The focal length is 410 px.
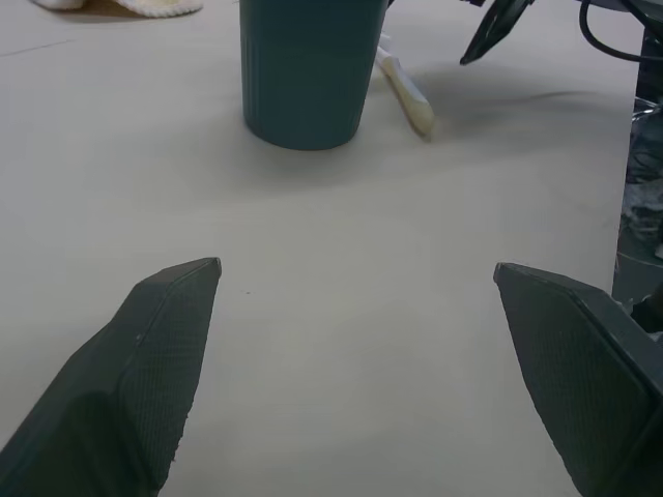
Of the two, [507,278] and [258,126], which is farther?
[258,126]

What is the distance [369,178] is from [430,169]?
0.125ft

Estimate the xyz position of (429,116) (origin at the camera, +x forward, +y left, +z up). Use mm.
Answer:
(247, -59, 81)

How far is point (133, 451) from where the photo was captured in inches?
2.38

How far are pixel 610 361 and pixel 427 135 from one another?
21.1cm

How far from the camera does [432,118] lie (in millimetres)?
247

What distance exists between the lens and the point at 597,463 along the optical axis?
6.5 cm

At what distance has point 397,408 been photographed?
4.80 inches

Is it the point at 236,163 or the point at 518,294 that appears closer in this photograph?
the point at 518,294

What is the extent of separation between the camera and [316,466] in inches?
3.96

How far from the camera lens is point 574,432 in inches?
2.74

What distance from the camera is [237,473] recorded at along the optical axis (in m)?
0.084

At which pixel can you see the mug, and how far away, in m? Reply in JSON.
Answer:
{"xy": [307, 71], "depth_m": 0.192}

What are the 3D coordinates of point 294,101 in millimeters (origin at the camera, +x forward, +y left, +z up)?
(204, 18, 74)

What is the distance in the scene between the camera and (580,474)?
68mm

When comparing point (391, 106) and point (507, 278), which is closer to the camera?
point (507, 278)

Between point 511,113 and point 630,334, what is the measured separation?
262 millimetres
